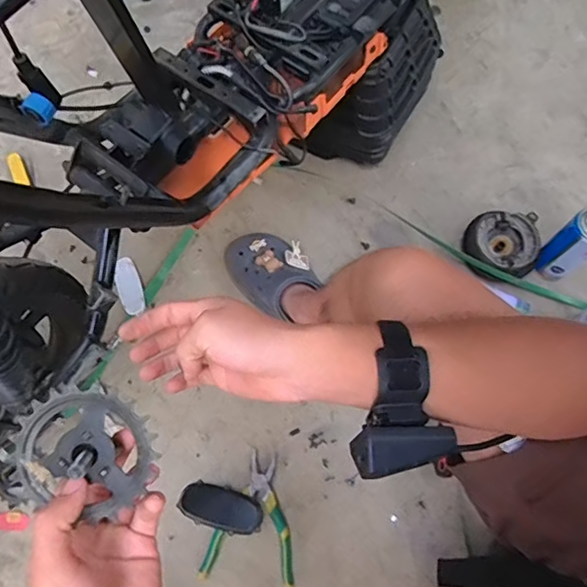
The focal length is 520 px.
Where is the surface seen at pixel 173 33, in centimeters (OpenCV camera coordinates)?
(-25.8, -55.8, 111.5)

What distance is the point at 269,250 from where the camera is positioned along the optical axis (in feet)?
2.818

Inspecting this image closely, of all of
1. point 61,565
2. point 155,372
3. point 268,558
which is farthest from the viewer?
point 268,558

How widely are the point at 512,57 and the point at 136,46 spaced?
0.899 m

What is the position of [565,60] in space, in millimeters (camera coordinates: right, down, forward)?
(572, -489, 1092)

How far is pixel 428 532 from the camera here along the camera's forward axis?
777mm

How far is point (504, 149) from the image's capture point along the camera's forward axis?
3.335ft

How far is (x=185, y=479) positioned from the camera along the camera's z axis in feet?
2.600

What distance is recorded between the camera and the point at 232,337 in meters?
0.355

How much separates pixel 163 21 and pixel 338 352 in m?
1.015

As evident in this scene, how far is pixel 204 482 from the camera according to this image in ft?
2.611

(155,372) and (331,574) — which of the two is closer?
(155,372)

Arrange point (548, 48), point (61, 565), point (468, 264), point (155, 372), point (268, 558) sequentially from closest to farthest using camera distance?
point (61, 565)
point (155, 372)
point (268, 558)
point (468, 264)
point (548, 48)

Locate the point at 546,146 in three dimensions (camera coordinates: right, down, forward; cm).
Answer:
(49.7, -28.9, 102.1)

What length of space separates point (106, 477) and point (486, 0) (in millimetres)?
1256

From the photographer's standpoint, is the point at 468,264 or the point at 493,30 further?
the point at 493,30

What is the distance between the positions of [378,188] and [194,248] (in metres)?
0.356

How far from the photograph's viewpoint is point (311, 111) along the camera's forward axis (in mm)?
707

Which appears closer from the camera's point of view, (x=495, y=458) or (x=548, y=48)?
(x=495, y=458)

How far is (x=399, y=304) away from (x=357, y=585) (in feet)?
1.754

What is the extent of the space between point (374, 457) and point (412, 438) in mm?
33

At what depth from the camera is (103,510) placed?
0.326m

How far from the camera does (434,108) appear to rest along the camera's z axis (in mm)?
1041
